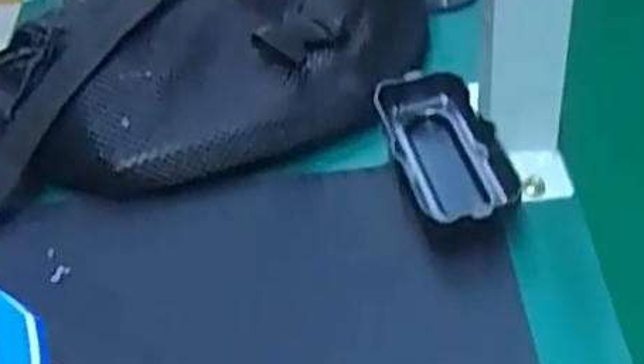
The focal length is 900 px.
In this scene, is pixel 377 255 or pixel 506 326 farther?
pixel 377 255

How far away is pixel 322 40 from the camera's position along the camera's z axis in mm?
514

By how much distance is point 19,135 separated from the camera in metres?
0.516

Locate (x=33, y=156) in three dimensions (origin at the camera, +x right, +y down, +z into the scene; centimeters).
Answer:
(-16.3, -1.5, 51.4)

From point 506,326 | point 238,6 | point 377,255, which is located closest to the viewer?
point 506,326

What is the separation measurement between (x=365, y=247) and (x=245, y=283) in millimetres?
69

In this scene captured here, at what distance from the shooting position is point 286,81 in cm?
51.0

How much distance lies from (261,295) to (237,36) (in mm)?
148

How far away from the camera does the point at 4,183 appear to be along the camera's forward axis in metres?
0.512

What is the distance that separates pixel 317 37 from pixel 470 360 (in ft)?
0.662

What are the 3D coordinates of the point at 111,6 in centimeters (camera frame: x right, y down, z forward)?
(-13.2, -11.0, 56.3)

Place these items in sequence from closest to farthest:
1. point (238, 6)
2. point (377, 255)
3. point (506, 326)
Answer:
point (506, 326) → point (377, 255) → point (238, 6)

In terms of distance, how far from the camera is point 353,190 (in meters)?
0.488

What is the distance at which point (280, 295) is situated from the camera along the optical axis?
0.491 m

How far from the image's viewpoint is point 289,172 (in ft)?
1.636

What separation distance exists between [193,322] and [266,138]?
0.108 m

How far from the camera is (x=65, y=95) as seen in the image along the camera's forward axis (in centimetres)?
51.7

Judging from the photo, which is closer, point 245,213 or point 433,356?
point 433,356

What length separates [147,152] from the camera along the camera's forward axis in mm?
495

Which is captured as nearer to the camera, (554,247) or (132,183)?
(554,247)

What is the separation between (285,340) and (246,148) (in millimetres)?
107

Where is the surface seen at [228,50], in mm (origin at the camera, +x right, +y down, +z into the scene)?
(-53, -75, 515)
